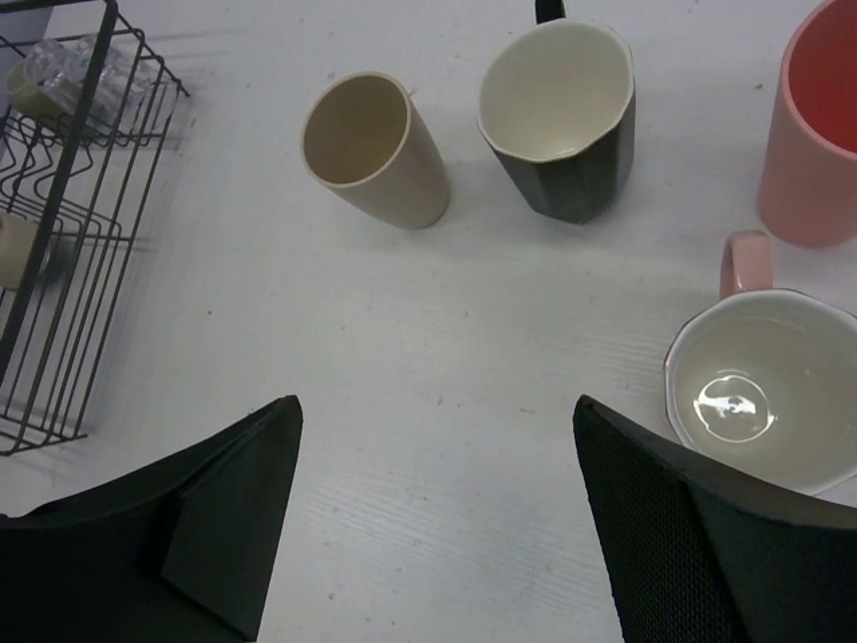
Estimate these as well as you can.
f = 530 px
Is it correct to say that the pale pink mug located at (808, 194) sits farther from the camera than the beige tumbler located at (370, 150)?
A: no
B: yes
A
To have a horizontal scan of the image reach the pale pink mug located at (808, 194) before the black handled mug located at (557, 103), should it begin at the right or left edge?
A: right
B: left
A
In standard image pixel coordinates, would the check x(the black handled mug located at (557, 103)) > x(the beige tumbler) pass?
A: yes
B: no
A
If a push sent the pale pink mug located at (808, 194) sliding away from the beige tumbler, which direction would it head from the camera's viewpoint, right or left?
A: left
B: right
B
Suppose both were swapped for identical balls at the same spots. Which ball would appear tinier, the pale pink mug located at (808, 194) or the beige tumbler?
A: the beige tumbler
B: the pale pink mug
A
